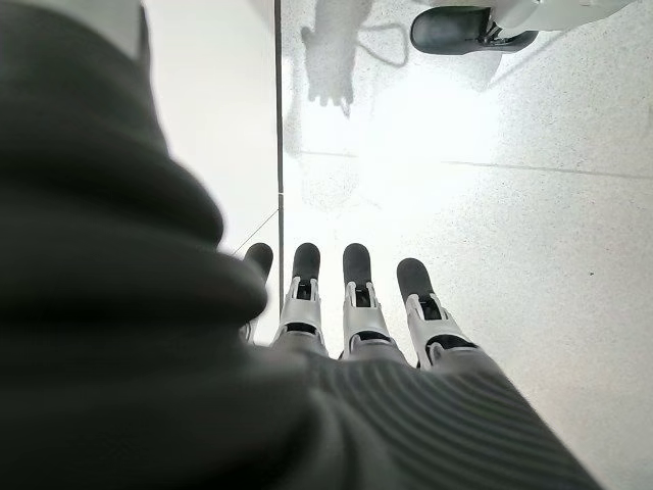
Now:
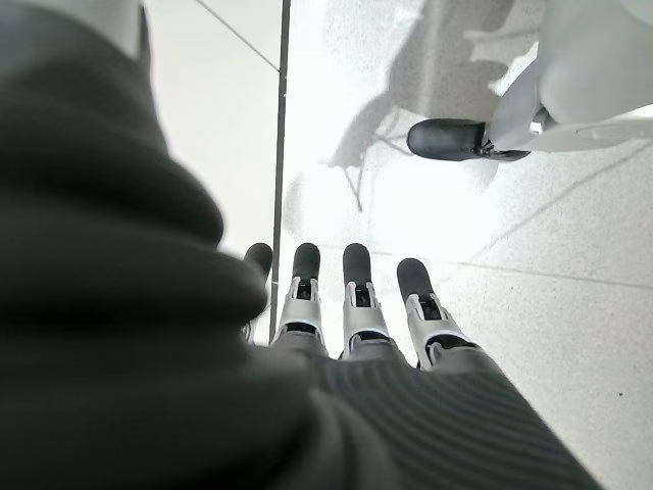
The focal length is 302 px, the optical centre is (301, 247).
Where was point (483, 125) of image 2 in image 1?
[488, 9]
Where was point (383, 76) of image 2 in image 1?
out of view
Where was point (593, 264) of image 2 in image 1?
[581, 156]
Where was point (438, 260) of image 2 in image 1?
[435, 161]
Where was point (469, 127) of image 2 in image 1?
[474, 13]
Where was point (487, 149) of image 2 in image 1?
[491, 37]
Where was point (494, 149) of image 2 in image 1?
[498, 36]
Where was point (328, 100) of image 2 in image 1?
out of view
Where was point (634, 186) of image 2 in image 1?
[627, 76]
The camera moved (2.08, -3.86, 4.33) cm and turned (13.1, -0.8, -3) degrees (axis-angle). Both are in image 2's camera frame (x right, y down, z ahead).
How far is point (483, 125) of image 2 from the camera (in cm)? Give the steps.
Same point in image 1: (488, 9)
Lens distortion: small
With the camera's turn undone = (488, 9) rotated by (-13.1, 0.8, 3) degrees = (478, 112)
Disparity in y = 112 - 125 = -13 px
Pixels from centre = 112 - 247 = -135 px
Depth = (focal length * move down - pixels from centre * move ahead) / disparity = (302 * (-3.86) - (-135) * 4.33) / (-13) = (-1165.72 - (-584.55)) / (-13) = -581.17 / (-13) = 44.7 cm
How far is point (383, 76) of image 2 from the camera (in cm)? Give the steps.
Same point in image 1: out of view, so can't triangulate
Depth by eye ≈ 53.3 cm
